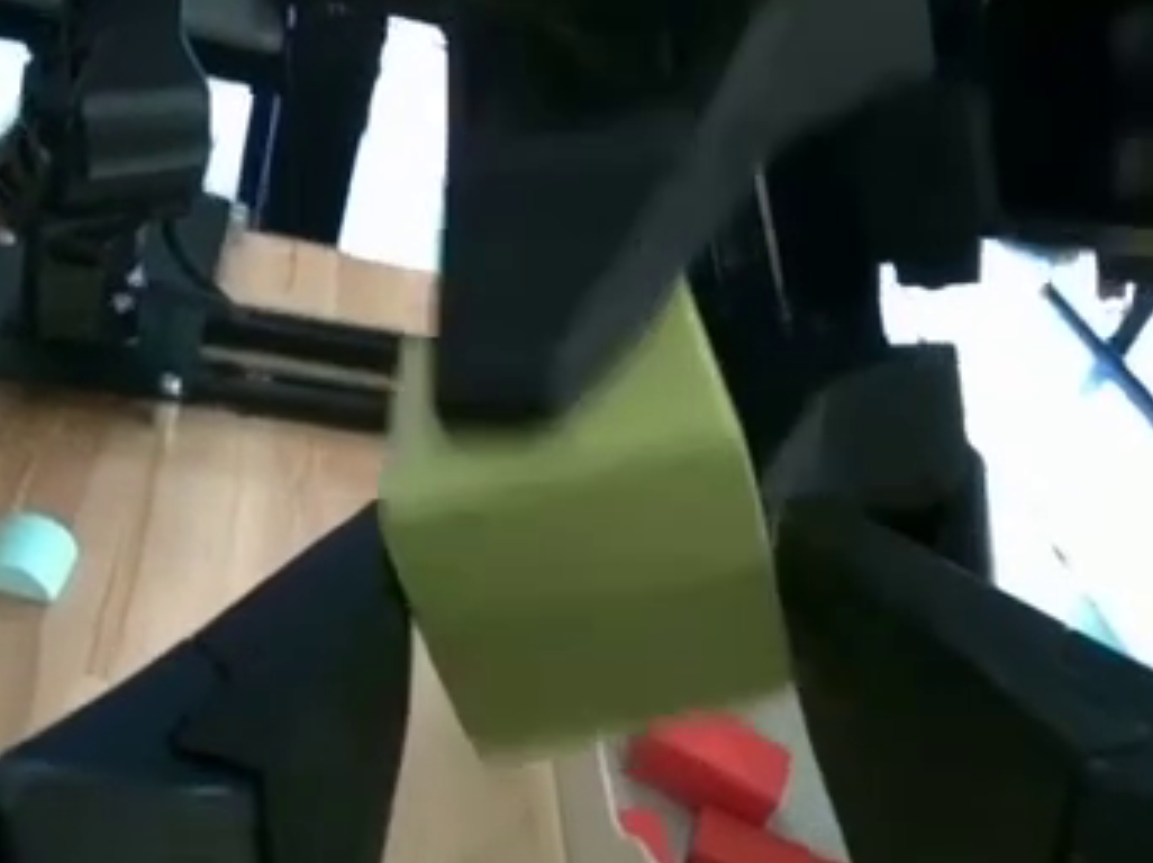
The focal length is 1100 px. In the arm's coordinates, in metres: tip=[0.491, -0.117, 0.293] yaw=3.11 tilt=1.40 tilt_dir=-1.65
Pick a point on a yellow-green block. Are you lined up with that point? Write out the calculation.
Yellow-green block: at (578, 547)
Spot straight below the gripper: (612, 537)
Offset right in the picture ≈ -0.006 m
Offset up in the picture ≈ -0.011 m
Picture right, in the arm's axes = (cos(yaw), sin(yaw)) = (cos(3.11), sin(3.11)) = (-1.000, 0.032)
Picture up, in the arm's axes = (-sin(yaw), cos(yaw)) = (-0.032, -1.000)
Move = offset right × picture right + offset up × picture up = -0.006 × (-1.000, 0.032) + (-0.011) × (-0.032, -1.000) = (0.006, 0.011) m
New position = tip + move = (0.491, -0.117) + (0.006, 0.011) = (0.497, -0.106) m
Length of the move = √(0.006² + 0.011²) = 0.013 m
Lined up (within 0.02 m)? 0.013 < 0.02, so yes
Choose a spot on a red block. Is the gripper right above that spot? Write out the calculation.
Red block: at (706, 760)
Spot straight below the gripper: (612, 537)
Offset right in the picture ≈ 0.147 m
Offset up in the picture ≈ 0.205 m, after correcting for the viewing angle (in raw pixels, the point is below the landing spot)
Picture right, in the arm's axes = (cos(yaw), sin(yaw)) = (cos(3.11), sin(3.11)) = (-1.000, 0.032)
Picture up, in the arm's axes = (-sin(yaw), cos(yaw)) = (-0.032, -1.000)
Move = offset right × picture right + offset up × picture up = 0.147 × (-1.000, 0.032) + 0.205 × (-0.032, -1.000) = (-0.154, -0.200) m
New position = tip + move = (0.491, -0.117) + (-0.154, -0.200) = (0.337, -0.317) m
Length of the move = √((-0.154)² + (-0.200)²) = 0.252 m
Lined up (within 0.02 m)? 0.252 ≥ 0.02, so no
